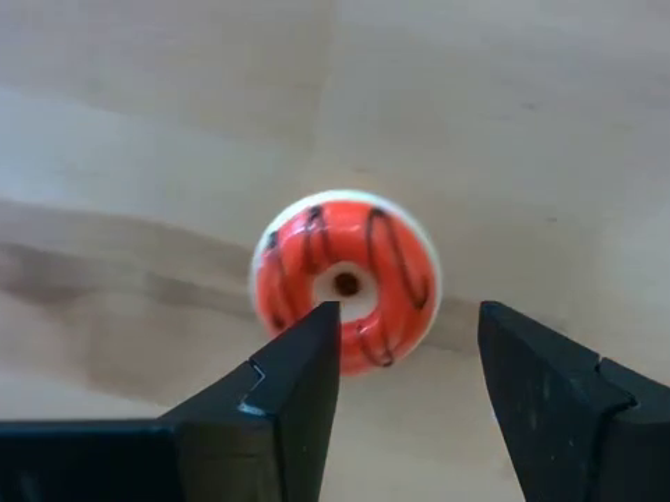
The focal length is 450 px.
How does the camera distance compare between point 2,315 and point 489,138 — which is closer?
point 489,138

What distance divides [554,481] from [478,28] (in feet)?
0.35

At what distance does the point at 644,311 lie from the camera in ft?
0.42

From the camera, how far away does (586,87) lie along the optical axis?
0.12 meters

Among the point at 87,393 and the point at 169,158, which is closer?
the point at 169,158

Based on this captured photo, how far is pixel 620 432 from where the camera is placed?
0.05 meters

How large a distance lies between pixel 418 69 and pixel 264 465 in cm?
10.5

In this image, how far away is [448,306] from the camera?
0.13 metres

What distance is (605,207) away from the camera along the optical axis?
0.12m

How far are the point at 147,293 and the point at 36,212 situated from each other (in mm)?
41

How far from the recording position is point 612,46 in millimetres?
113

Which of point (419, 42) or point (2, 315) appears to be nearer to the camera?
point (419, 42)

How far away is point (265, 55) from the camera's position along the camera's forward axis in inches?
4.94

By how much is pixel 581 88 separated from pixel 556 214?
0.113 feet

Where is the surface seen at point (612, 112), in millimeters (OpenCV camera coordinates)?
(75, -38, 117)

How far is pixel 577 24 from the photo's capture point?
11.3cm

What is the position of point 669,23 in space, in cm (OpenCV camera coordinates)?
(8.7, -6.0, 11.0)
